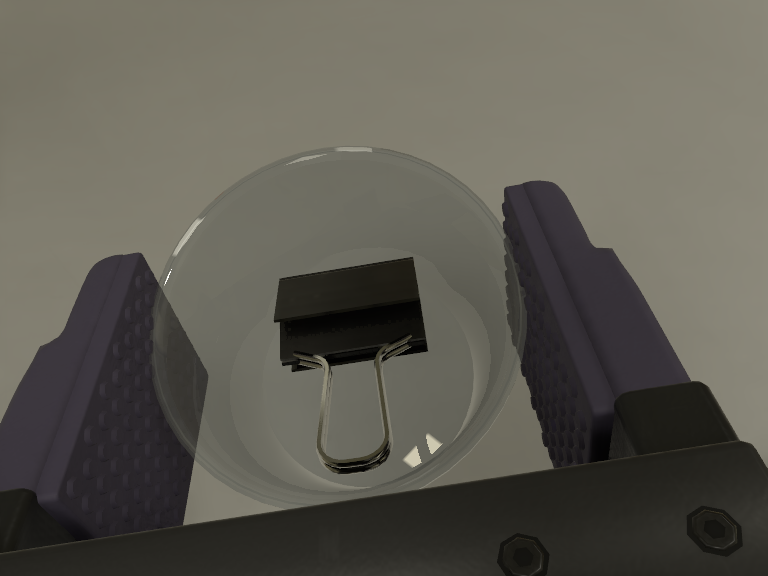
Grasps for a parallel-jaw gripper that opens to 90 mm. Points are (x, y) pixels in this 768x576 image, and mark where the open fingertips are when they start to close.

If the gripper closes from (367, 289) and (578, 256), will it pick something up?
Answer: No

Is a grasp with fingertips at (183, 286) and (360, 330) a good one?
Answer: No

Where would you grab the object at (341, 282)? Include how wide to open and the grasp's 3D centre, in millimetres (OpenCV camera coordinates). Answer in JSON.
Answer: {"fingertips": [[252, 391], [476, 370]], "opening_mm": 54, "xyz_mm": [-5, 22, 149]}

